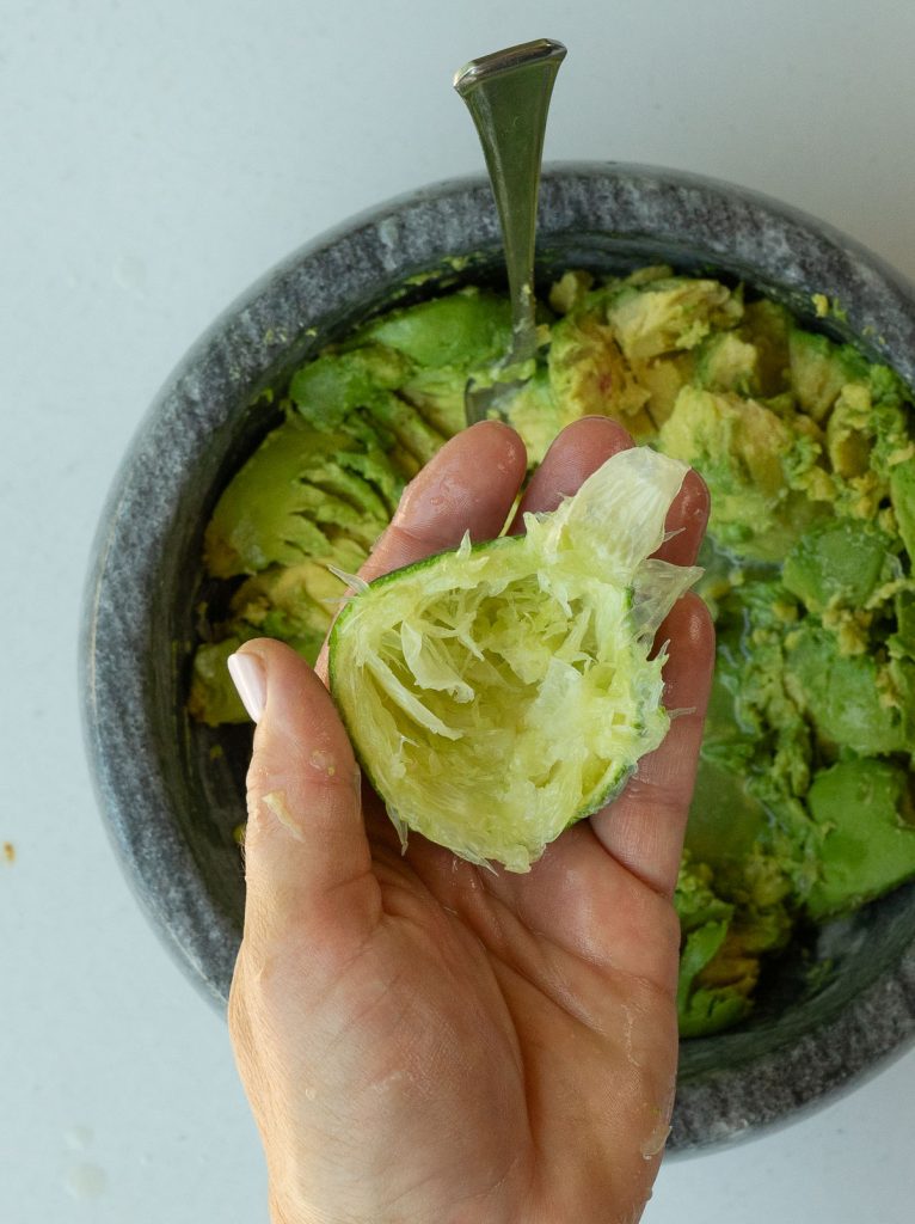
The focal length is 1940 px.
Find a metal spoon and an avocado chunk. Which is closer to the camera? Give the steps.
Metal spoon: at (516, 189), depth ≈ 43.1 cm
Avocado chunk: at (295, 502), depth ≈ 47.7 cm
Depths: 43.1 < 47.7
Closer: metal spoon
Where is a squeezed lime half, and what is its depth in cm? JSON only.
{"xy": [517, 667], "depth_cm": 42.4}
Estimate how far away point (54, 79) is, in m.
0.532
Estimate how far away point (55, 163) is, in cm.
53.3
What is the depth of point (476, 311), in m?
0.468
